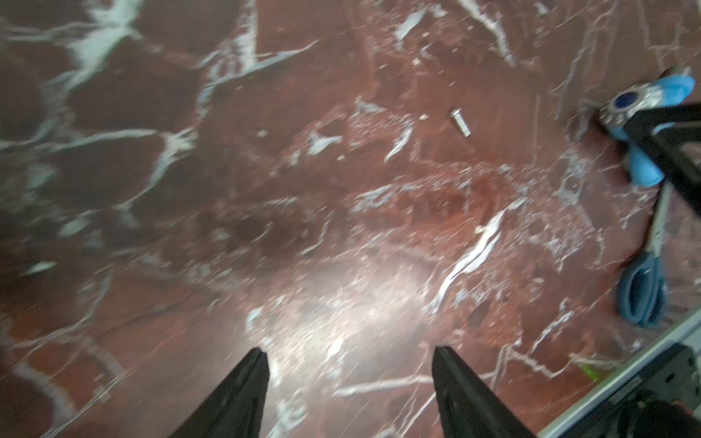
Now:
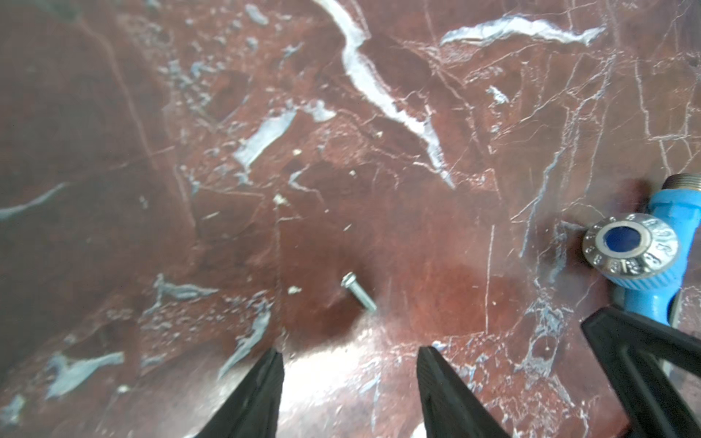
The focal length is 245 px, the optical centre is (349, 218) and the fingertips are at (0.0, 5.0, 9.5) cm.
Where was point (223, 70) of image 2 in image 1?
out of view
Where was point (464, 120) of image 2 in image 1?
[520, 23]
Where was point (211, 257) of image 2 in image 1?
[382, 90]
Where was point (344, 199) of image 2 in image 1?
[450, 66]
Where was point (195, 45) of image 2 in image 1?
out of view
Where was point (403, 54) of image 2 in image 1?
out of view
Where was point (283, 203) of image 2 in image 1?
[418, 64]
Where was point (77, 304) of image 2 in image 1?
[321, 106]
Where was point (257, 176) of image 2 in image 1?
[405, 46]
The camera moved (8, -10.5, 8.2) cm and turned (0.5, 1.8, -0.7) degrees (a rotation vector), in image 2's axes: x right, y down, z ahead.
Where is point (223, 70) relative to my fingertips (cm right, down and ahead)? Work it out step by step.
Match in image 1: out of view, so can't triangulate
Estimated depth ≈ 10.5 cm
Right of the camera ≈ -5.4 cm
Down from the camera ≈ -6.0 cm
Offset = (right, down, depth) - fingertips = (-5.4, -6.0, 10.5) - (0.0, 5.0, 9.5) = (-5.4, -11.0, 1.0) cm
Is that point where the fingertips would close? no
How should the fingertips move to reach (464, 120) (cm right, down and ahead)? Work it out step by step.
Match in image 1: (520, 23)
Lens distortion: small, but non-square pixels can throw off triangulation
Estimated depth ≈ 13.9 cm
Right of the camera ≈ 6.6 cm
Down from the camera ≈ -5.2 cm
Offset = (right, down, depth) - fingertips = (6.6, -5.2, 13.9) - (0.0, 5.0, 9.5) = (6.6, -10.2, 4.4) cm
Is that point where the fingertips would close? no
